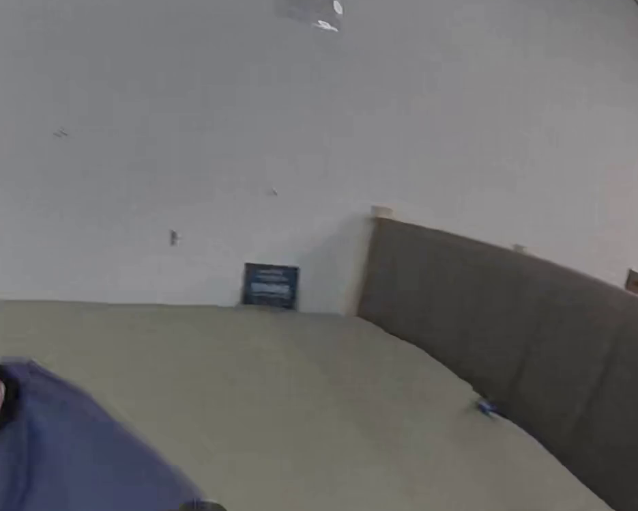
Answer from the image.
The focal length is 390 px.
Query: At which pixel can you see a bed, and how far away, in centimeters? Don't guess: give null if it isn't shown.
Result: (290, 415), 55.4 cm
